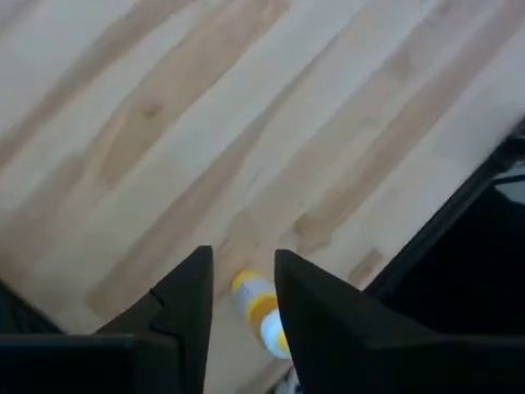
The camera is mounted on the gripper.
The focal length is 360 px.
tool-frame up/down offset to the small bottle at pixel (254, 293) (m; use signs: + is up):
-0.101
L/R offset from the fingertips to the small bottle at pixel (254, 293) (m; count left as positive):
-0.021
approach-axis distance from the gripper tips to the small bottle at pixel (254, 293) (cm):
12.8
